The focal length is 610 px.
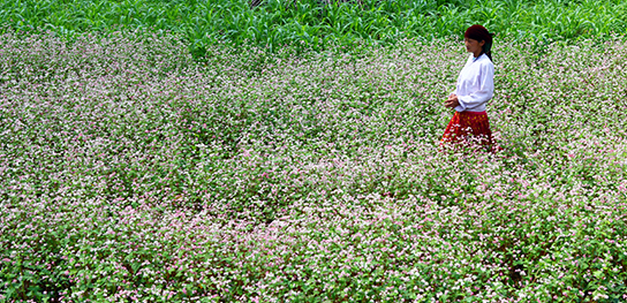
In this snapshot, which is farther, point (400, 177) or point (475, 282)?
point (400, 177)

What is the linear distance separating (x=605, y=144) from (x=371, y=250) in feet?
11.6

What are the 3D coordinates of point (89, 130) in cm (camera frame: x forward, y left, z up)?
(741, 272, 25)

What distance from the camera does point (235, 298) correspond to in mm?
4456

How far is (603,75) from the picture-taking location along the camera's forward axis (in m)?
8.34

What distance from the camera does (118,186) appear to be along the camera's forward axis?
6035 mm

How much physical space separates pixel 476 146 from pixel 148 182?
3.37 m

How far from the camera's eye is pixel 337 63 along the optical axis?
30.6ft

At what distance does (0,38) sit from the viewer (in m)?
10.2

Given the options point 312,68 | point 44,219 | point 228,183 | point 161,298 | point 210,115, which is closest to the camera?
point 161,298

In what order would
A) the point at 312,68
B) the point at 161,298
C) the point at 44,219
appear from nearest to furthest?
1. the point at 161,298
2. the point at 44,219
3. the point at 312,68

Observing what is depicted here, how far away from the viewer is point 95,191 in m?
5.78

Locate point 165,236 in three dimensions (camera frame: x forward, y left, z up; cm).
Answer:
(479, 116, -67)

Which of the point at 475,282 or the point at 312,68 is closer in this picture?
the point at 475,282

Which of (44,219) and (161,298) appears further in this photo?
(44,219)

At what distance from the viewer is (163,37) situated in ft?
33.9

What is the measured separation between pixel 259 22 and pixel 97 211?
6.43m

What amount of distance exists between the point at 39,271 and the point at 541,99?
6097 millimetres

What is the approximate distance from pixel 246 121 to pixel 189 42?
12.1ft

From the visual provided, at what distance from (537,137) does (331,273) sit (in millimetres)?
3848

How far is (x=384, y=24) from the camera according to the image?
36.5ft

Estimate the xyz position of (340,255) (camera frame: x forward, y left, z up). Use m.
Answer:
(4.39, -0.20, -0.75)

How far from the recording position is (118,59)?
957 cm
